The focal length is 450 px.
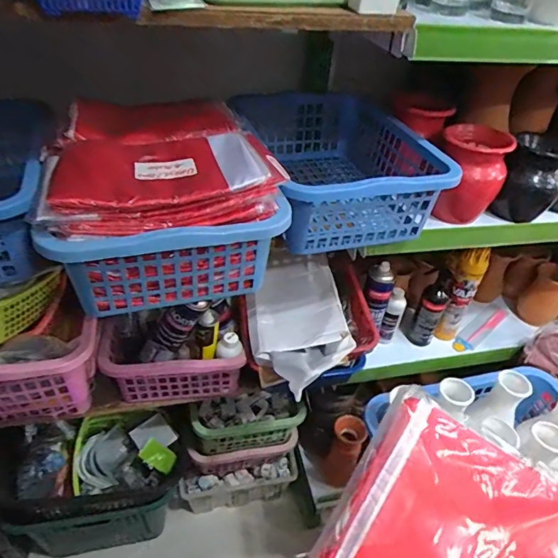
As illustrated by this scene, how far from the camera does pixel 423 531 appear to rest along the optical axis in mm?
379

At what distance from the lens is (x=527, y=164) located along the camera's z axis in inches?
33.52

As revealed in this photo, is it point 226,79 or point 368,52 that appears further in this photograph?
point 226,79

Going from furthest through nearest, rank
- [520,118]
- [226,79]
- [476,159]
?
[226,79]
[520,118]
[476,159]

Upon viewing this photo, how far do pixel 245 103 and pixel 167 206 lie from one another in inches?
17.52

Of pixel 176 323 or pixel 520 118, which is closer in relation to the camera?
pixel 176 323

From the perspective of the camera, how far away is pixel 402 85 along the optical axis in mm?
947

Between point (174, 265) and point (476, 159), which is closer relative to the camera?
point (174, 265)

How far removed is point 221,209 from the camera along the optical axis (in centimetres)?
55.1

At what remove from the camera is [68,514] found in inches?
43.03

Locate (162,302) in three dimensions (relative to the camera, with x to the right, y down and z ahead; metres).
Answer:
(-0.162, 0.032, 0.630)

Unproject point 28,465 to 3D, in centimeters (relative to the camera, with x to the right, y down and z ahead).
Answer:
(-59.9, 44.5, 107.6)

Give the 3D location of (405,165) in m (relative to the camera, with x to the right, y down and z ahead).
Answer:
(0.246, -0.220, 0.875)

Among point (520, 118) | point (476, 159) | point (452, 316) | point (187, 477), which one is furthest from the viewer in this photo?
point (187, 477)

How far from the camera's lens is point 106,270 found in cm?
55.2

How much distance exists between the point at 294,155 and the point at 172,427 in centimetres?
73.7

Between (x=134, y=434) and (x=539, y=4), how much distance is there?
1.206 m

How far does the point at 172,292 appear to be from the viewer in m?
0.620

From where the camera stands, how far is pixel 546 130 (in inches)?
37.67

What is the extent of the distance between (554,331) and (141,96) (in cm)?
112.0

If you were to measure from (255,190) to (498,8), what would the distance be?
51.2cm

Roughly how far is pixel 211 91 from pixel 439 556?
3.219ft

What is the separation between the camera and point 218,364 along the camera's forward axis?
909 millimetres
